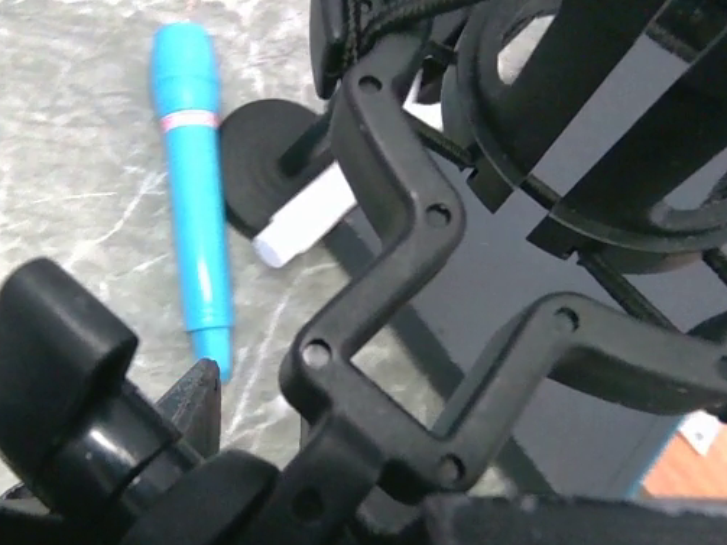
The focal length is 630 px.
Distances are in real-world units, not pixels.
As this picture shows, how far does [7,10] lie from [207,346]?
25.7 cm

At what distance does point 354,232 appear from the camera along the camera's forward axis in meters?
0.419

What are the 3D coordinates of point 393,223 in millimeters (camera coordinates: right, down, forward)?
(5, -9, 115)

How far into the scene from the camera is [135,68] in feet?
1.389

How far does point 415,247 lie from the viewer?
109 mm

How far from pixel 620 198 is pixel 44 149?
14.38 inches

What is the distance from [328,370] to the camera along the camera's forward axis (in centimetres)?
9.7

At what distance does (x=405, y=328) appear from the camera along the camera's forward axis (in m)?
0.454

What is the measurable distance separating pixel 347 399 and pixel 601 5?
3.18 inches

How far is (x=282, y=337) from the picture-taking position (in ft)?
1.432

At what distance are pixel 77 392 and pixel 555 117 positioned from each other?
4.18 inches

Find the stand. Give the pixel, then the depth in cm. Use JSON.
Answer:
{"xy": [250, 162], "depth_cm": 43.3}

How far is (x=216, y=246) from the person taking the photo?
39.6 cm

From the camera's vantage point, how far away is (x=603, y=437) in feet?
1.551

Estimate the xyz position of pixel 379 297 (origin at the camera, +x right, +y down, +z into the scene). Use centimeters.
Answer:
(0.2, 0.4, 10.5)

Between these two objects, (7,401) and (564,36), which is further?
(564,36)

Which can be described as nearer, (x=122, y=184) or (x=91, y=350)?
(x=91, y=350)

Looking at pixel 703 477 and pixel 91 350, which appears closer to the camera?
pixel 91 350
